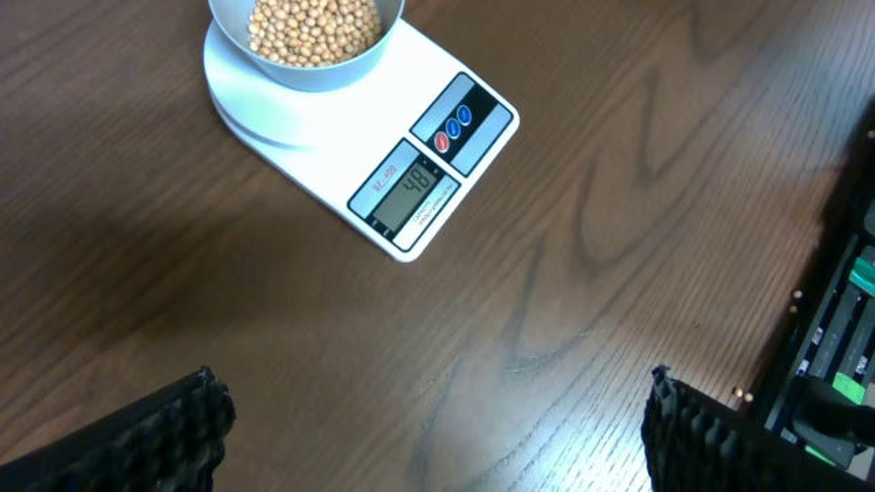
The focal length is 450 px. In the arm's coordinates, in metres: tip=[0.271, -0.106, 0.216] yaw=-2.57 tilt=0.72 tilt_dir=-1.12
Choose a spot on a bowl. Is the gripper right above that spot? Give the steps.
Bowl: at (311, 79)
Going straight down, the gripper lands at: (403, 374)
Offset right in the picture ≈ -0.065 m
Offset up in the picture ≈ 0.178 m
Picture right, in the arm's axes = (cos(yaw), sin(yaw)) = (cos(-2.57), sin(-2.57)) = (-0.841, -0.541)
Picture up, in the arm's axes = (-sin(yaw), cos(yaw)) = (0.541, -0.841)
Move = offset right · picture right + offset up · picture up = -0.065 · (-0.841, -0.541) + 0.178 · (0.541, -0.841) = (0.151, -0.115) m
Goal = tip + move = (0.271, -0.106) + (0.151, -0.115) = (0.422, -0.221) m
Length of the move = √(0.151² + (-0.115)²) = 0.190 m
Lined up (within 0.02 m)? 0.190 ≥ 0.02, so no
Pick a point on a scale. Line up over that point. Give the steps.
Scale: at (387, 144)
Going straight down, the gripper lands at: (403, 374)
Offset right in the picture ≈ -0.017 m
Offset up in the picture ≈ 0.161 m
Picture right, in the arm's axes = (cos(yaw), sin(yaw)) = (cos(-2.57), sin(-2.57)) = (-0.841, -0.541)
Picture up, in the arm's axes = (-sin(yaw), cos(yaw)) = (0.541, -0.841)
Move = offset right · picture right + offset up · picture up = -0.017 · (-0.841, -0.541) + 0.161 · (0.541, -0.841) = (0.101, -0.126) m
Goal = tip + move = (0.271, -0.106) + (0.101, -0.126) = (0.372, -0.232) m
Length of the move = √(0.101² + (-0.126)²) = 0.161 m
Lined up to begin with (within 0.02 m)? 0.161 ≥ 0.02, so no
